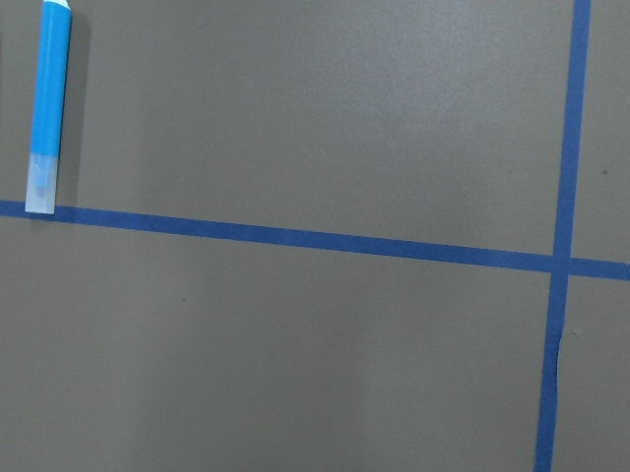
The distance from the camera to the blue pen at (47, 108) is 27 cm.
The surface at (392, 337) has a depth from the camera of 27 cm.
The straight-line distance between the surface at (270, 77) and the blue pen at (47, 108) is 14 cm.
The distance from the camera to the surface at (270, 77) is 28 cm.
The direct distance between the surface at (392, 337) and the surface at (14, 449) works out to 24 cm.
